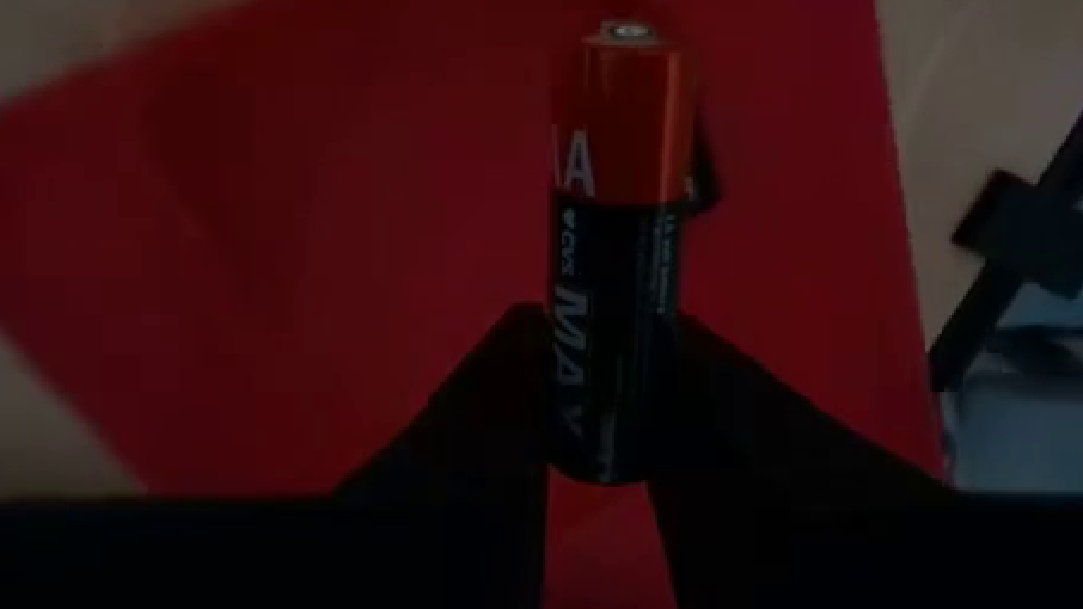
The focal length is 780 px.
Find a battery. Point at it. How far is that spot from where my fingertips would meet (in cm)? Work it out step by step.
Where the fingertips would meet: pixel (600, 353), depth ≈ 11.0 cm
Battery: pixel (627, 87), depth ≈ 7.2 cm
Ahead = object depth − fingertip depth = 7.2 − 11.0 = -3.8 cm
Right of the fingertips ≈ -0.1 cm
Down from the fingertips ≈ -3.1 cm
Straight-line distance = √(ahead² + right² + down²) = √((-3.8)² + (-0.1)² + (-3.1)²) = 4.9 cm
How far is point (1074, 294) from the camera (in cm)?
24.8
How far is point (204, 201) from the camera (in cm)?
16.2
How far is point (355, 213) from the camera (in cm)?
17.2
